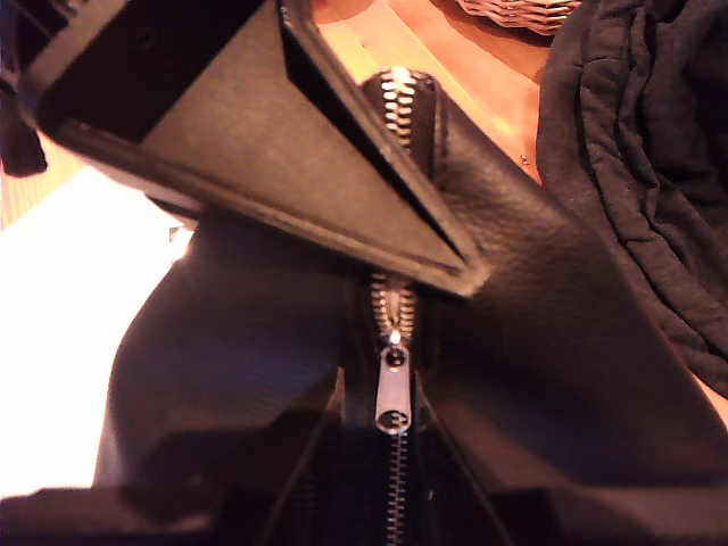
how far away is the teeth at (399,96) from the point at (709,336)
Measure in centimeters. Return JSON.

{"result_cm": 22.1}

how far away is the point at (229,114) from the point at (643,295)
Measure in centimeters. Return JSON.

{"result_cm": 24.3}

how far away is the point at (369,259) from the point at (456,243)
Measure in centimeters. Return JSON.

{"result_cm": 1.9}

